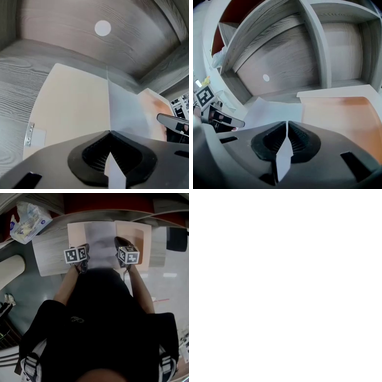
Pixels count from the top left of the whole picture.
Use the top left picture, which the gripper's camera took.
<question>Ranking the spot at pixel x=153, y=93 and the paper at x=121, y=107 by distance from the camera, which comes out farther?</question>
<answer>The spot at pixel x=153, y=93</answer>
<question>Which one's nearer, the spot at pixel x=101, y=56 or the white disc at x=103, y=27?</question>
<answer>The white disc at x=103, y=27</answer>
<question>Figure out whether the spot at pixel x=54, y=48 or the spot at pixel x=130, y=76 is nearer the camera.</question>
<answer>The spot at pixel x=54, y=48</answer>
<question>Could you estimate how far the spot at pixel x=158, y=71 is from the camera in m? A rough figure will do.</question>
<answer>0.25 meters</answer>
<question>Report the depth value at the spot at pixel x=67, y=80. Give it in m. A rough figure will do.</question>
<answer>0.17 meters</answer>
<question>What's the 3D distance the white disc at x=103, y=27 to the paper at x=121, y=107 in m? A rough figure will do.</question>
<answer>0.25 meters</answer>
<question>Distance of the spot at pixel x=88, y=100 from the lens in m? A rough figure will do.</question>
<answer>0.16 meters</answer>
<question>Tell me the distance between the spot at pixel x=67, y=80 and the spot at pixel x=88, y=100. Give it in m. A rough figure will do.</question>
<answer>0.07 meters</answer>
